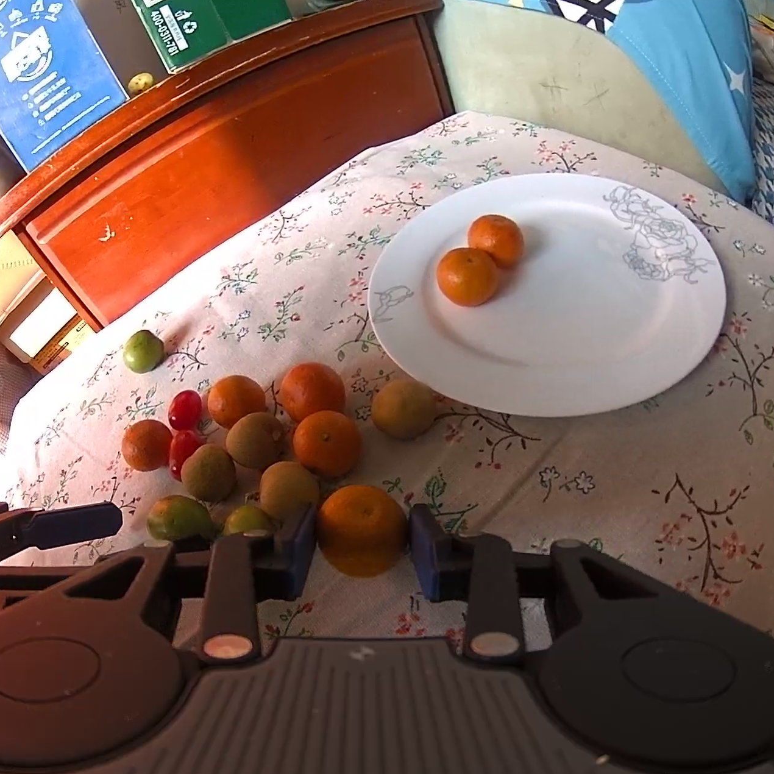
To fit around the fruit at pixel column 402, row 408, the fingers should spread 28 mm.
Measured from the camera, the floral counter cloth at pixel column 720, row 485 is 140 mm away.
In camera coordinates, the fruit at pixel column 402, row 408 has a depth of 197 mm.
